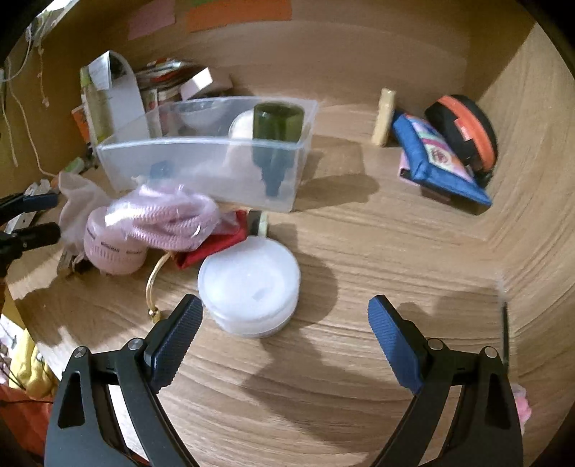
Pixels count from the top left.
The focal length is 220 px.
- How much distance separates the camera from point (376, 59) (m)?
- The camera is 0.26 metres from point (376, 59).
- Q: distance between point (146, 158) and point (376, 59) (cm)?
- Roughly 38 centimetres.
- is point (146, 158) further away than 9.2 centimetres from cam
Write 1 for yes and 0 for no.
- 1
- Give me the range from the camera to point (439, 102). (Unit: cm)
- That's 22 centimetres.
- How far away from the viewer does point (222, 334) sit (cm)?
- Approximately 14 centimetres.
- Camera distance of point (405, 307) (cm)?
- Somewhere near 15 centimetres.
